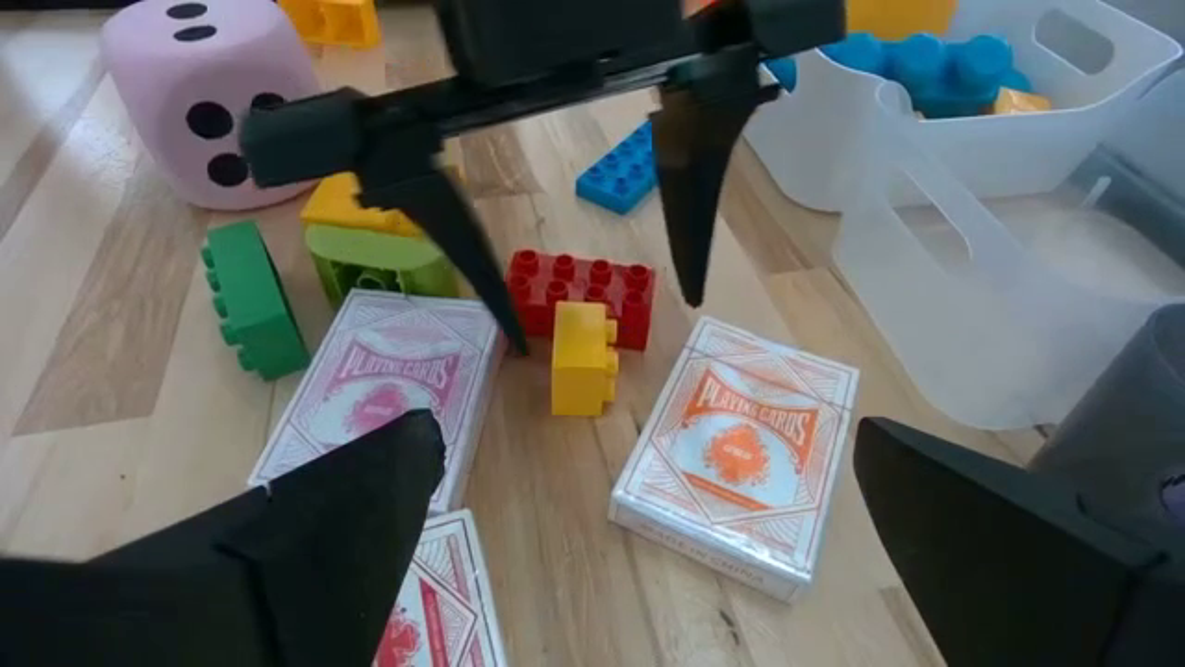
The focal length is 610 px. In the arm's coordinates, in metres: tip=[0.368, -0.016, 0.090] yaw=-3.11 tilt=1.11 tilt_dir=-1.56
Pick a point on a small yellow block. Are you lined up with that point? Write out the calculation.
Small yellow block: pixel (582, 352)
Where the gripper would land if it went straight down: (614, 628)
Error right in the picture ≈ -0.012 m
Error up in the picture ≈ 0.083 m
Picture right, in the arm's axes = (cos(yaw), sin(yaw)) = (cos(-3.11), sin(-3.11)) = (-1.000, -0.032)
Picture up, in the arm's axes = (-sin(yaw), cos(yaw)) = (0.032, -1.000)
Move = error right · picture right + error up · picture up = -0.012 · (-1.000, -0.032) + 0.083 · (0.032, -1.000) = (0.015, -0.083) m
New position = tip + move = (0.368, -0.016) + (0.015, -0.083) = (0.383, -0.099) m
Distance to move = √(0.015² + (-0.083)²) = 0.084 m
Lined up (within 0.02 m)? 0.084 ≥ 0.02, so no
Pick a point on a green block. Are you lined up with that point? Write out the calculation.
Green block: pixel (261, 332)
Where the gripper would land if it went straight down: (614, 628)
Error right in the picture ≈ -0.131 m
Error up in the picture ≈ 0.092 m
Picture right, in the arm's axes = (cos(yaw), sin(yaw)) = (cos(-3.11), sin(-3.11)) = (-1.000, -0.032)
Picture up, in the arm's axes = (-sin(yaw), cos(yaw)) = (0.032, -1.000)
Move = error right · picture right + error up · picture up = -0.131 · (-1.000, -0.032) + 0.092 · (0.032, -1.000) = (0.134, -0.088) m
New position = tip + move = (0.368, -0.016) + (0.134, -0.088) = (0.502, -0.104) m
Distance to move = √(0.134² + (-0.088)²) = 0.160 m
Lined up (within 0.02 m)? 0.160 ≥ 0.02, so no
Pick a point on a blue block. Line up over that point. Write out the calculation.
Blue block: pixel (619, 178)
Where the gripper would land if it went straight down: (614, 628)
Error right in the picture ≈ 0.006 m
Error up in the picture ≈ 0.220 m
Picture right, in the arm's axes = (cos(yaw), sin(yaw)) = (cos(-3.11), sin(-3.11)) = (-1.000, -0.032)
Picture up, in the arm's axes = (-sin(yaw), cos(yaw)) = (0.032, -1.000)
Move = error right · picture right + error up · picture up = 0.006 · (-1.000, -0.032) + 0.220 · (0.032, -1.000) = (0.001, -0.220) m
New position = tip + move = (0.368, -0.016) + (0.001, -0.220) = (0.369, -0.236) m
Distance to move = √(0.001² + (-0.220)²) = 0.220 m
Lined up before moving (within 0.02 m)? 0.220 ≥ 0.02, so no
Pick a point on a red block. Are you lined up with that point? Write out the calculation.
Red block: pixel (548, 278)
Where the gripper would land if it went straight down: (614, 628)
Error right in the picture ≈ -0.028 m
Error up in the picture ≈ 0.135 m
Picture right, in the arm's axes = (cos(yaw), sin(yaw)) = (cos(-3.11), sin(-3.11)) = (-1.000, -0.032)
Picture up, in the arm's axes = (-sin(yaw), cos(yaw)) = (0.032, -1.000)
Move = error right · picture right + error up · picture up = -0.028 · (-1.000, -0.032) + 0.135 · (0.032, -1.000) = (0.032, -0.134) m
New position = tip + move = (0.368, -0.016) + (0.032, -0.134) = (0.400, -0.150) m
Distance to move = √(0.032² + (-0.134)²) = 0.138 m
Lined up (within 0.02 m)? 0.138 ≥ 0.02, so no
